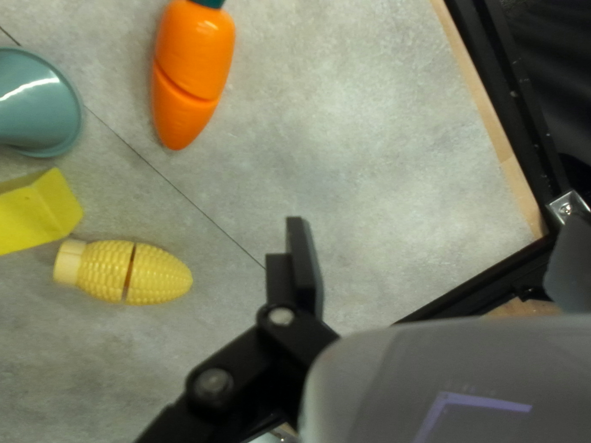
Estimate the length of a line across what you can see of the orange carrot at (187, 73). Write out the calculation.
Actual span ≈ 3.3 cm
Edges: (152, 70), (227, 78)
Span in the image = √((227 - 152)² + (78 - 70)²) = 75 px
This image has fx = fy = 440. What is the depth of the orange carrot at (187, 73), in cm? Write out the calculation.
Depth = focal length × actual span / span in the image = 440 × 3.3 / 75 = 19.4 cm
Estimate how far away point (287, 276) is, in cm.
12.8
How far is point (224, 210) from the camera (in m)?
0.270
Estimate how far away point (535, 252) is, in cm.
31.4
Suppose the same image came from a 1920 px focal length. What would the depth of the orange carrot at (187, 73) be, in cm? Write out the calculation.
Depth = focal length × actual span / span in the image = 1920 × 3.3 / 75 = 84.5 cm
